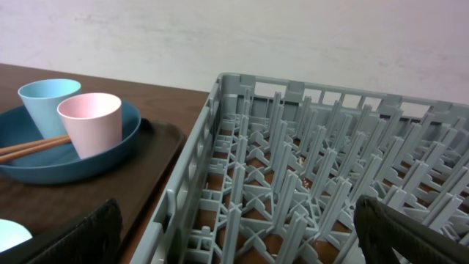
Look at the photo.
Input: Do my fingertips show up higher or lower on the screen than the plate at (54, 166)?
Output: In the photo, the fingertips appear lower than the plate at (54, 166).
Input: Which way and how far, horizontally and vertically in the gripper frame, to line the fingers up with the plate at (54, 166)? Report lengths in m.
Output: It's 0.202 meters to the left and 0.076 meters down.
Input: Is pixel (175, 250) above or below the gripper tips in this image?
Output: Pixel (175, 250) appears below the gripper tips in the image.
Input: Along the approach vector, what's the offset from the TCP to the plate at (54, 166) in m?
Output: Roughly 0.153 meters ahead of the tips.
